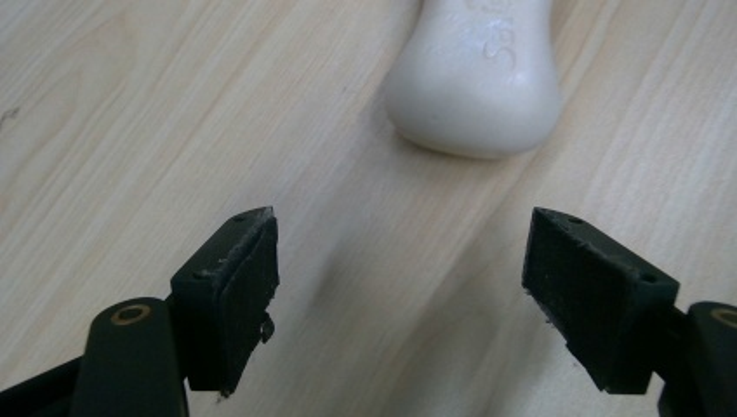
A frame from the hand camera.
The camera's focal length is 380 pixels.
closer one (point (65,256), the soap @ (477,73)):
soap @ (477,73)
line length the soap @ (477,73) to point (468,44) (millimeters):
9
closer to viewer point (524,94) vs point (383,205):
point (524,94)
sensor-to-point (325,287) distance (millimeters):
126
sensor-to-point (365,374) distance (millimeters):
119
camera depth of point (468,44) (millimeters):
105
